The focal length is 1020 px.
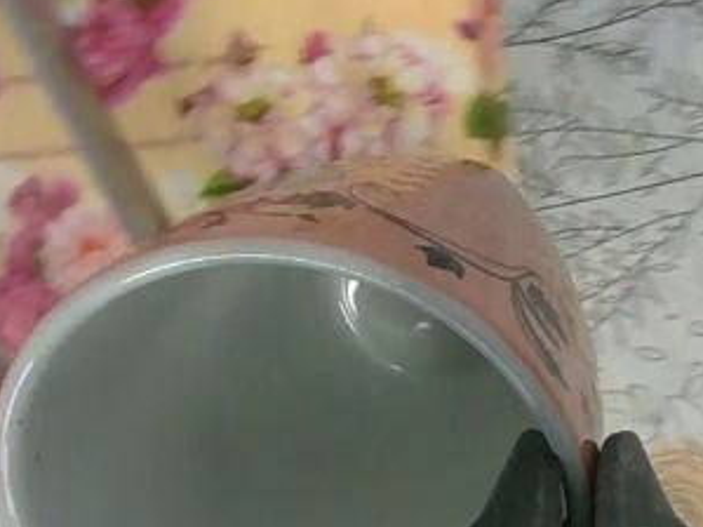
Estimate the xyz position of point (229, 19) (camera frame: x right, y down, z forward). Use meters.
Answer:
(-0.031, -0.066, 0.299)

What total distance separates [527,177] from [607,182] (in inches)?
0.87

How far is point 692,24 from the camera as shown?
0.845 feet

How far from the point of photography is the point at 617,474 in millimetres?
117

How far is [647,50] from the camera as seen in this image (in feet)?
0.86

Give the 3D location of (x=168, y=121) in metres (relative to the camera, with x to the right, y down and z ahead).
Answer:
(-0.049, -0.039, 0.308)

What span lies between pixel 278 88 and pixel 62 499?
0.17m

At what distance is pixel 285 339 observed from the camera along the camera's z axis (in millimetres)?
191

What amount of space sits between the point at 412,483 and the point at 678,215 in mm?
123

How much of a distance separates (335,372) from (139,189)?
0.385ft

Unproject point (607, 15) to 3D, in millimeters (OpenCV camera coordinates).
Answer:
(68, -66, 265)

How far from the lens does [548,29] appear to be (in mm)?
271

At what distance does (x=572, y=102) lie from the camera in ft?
0.89

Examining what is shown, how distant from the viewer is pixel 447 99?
0.28 meters

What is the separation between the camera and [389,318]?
206mm

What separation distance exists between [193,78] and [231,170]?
27mm

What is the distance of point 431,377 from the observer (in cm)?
19.9
